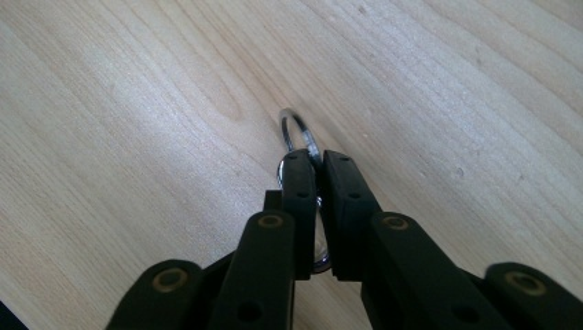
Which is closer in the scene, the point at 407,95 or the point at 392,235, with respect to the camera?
the point at 392,235

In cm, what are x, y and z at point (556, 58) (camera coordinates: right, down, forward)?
(9.7, -3.9, 10.8)

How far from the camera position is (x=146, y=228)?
125 millimetres

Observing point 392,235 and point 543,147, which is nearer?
point 392,235

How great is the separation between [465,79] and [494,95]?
0.49 inches

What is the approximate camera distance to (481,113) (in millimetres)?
112

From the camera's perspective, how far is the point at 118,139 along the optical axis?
0.402 feet

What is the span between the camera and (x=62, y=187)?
0.13 metres

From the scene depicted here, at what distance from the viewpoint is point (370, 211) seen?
7.6 cm

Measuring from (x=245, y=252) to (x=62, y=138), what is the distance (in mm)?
111

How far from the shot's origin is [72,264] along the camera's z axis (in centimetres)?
12.8

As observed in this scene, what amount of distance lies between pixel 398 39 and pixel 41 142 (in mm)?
151

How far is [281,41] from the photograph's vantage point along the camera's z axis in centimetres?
11.5

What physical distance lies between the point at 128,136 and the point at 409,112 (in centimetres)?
11.2

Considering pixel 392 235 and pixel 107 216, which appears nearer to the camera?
pixel 392 235

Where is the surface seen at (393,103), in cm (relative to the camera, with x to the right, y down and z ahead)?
(3.9, -2.3, 11.4)

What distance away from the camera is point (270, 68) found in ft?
0.38
